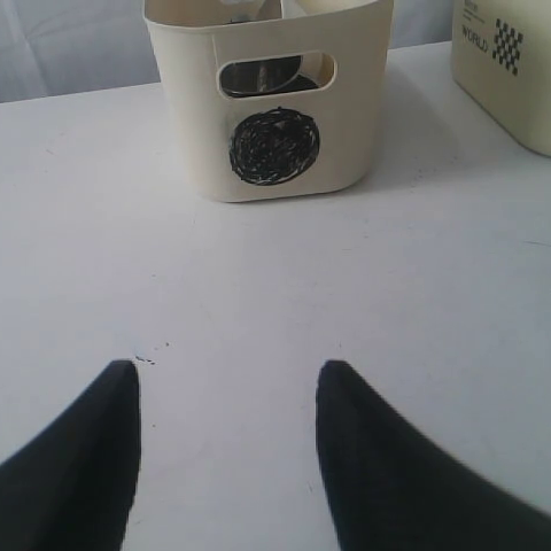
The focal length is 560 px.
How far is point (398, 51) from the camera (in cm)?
68.3
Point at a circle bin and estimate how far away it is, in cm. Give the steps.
Location: (269, 105)
Edges: (169, 101), (380, 101)
Size in pixels = 380 - 169 = 211 px
Real size ≈ 14.3 cm
Depth = focal length · real size / size in pixels = 560 · 14.3 / 211 = 38.0 cm
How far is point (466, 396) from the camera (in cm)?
27.7
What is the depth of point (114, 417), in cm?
10.9
